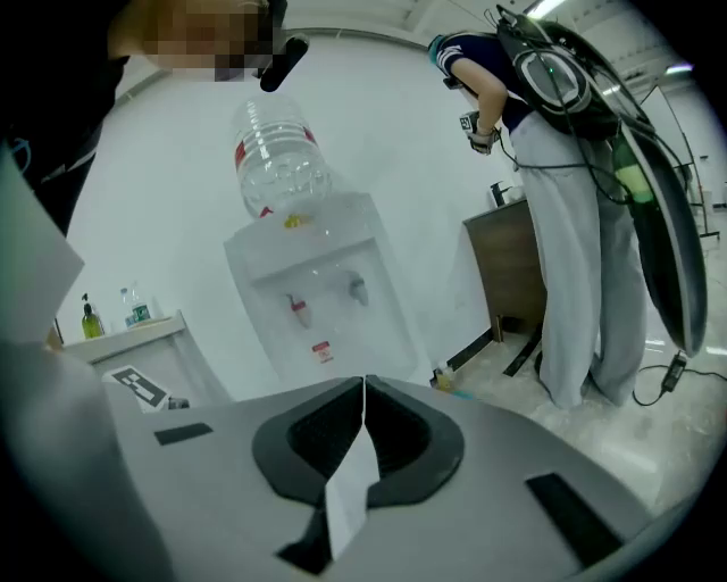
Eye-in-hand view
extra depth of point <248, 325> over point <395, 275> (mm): 201
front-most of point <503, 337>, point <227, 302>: point <227, 302>
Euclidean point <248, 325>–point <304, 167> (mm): 533
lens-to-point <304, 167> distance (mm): 347
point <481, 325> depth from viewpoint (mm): 869
